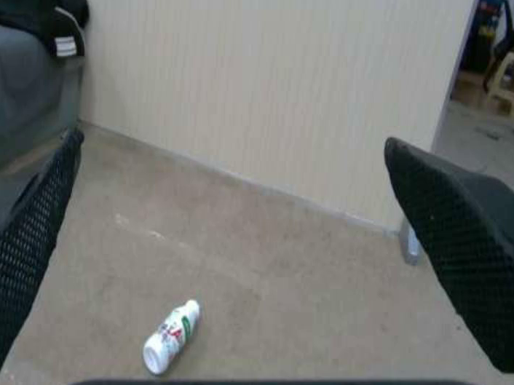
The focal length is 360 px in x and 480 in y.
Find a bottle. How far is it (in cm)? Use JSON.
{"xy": [172, 338], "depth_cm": 62.6}
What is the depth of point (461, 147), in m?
2.173
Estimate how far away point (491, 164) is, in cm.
200.4
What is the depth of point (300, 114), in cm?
117.8
